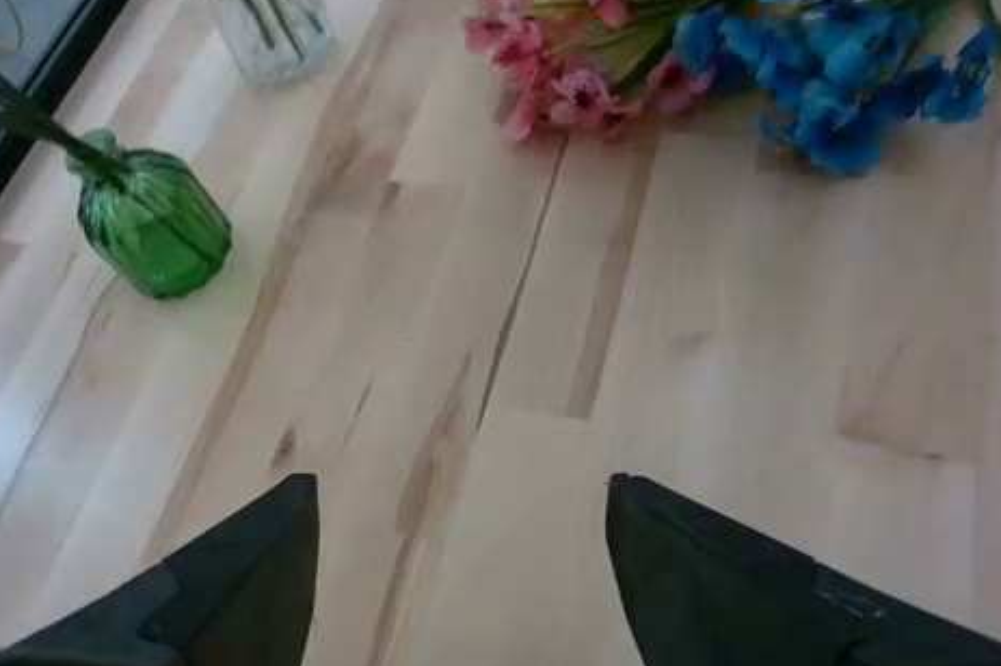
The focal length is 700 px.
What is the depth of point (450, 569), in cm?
27.4
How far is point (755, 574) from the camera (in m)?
0.072
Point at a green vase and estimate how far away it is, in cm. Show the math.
Position in the image: (158, 230)
Edges: (78, 145), (211, 278)
Size in pixels = √((211 − 78)² + (278 − 145)²) = 188 px
Real size ≈ 8.9 cm
Depth = focal length × real size / size in pixels = 700 × 8.9 / 188 = 33.1 cm
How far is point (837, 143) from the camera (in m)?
0.294
